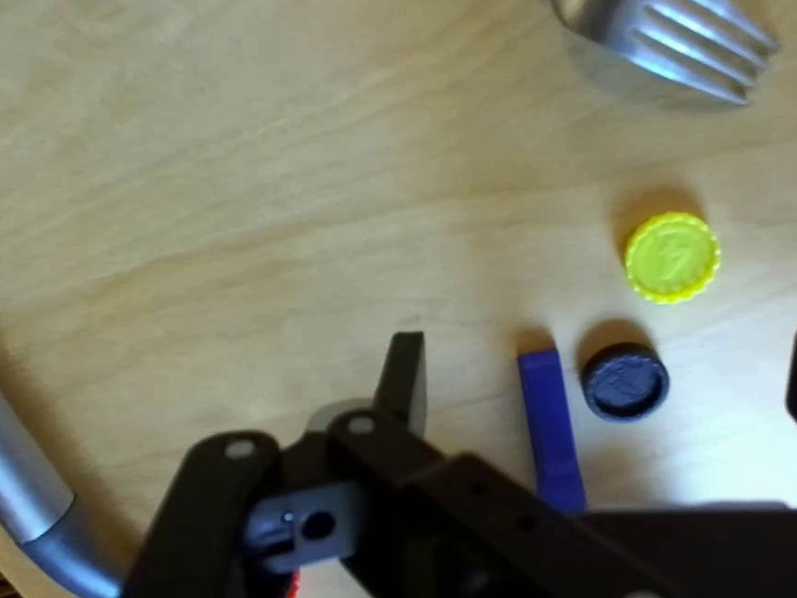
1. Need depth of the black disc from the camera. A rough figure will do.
About 246 mm.
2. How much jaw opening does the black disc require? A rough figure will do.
About 30 mm.
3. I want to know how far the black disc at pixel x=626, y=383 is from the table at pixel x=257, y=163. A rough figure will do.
About 146 mm.
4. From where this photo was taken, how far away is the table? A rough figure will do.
About 211 mm.
